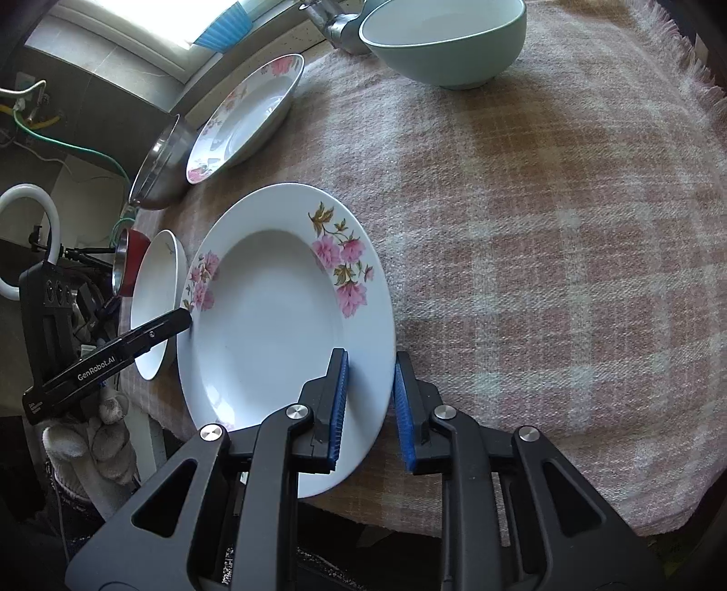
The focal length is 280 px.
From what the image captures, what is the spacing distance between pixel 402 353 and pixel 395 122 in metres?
0.15

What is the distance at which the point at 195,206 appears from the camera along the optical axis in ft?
0.94

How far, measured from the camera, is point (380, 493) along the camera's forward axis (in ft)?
0.44

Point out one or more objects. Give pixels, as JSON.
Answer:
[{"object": "white knitted glove", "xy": [91, 448]}]

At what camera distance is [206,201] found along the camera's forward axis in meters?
0.27

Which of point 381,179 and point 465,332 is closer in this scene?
point 465,332

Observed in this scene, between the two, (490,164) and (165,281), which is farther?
(165,281)

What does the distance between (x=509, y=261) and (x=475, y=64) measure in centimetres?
10.9

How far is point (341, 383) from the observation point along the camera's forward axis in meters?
0.10

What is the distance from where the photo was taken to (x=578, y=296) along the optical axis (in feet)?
0.34

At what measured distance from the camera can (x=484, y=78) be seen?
0.12 metres

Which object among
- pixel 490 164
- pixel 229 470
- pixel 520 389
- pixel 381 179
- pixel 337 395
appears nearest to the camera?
pixel 229 470

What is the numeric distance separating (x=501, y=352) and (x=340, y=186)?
0.467 feet

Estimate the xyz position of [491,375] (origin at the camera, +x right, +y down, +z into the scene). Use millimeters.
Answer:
(61, 42, 121)

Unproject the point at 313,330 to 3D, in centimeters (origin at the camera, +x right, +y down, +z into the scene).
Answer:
(-3.0, 2.4, 15.8)

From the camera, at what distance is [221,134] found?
0.28m

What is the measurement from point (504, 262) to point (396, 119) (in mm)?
124

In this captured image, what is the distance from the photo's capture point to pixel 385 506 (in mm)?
131
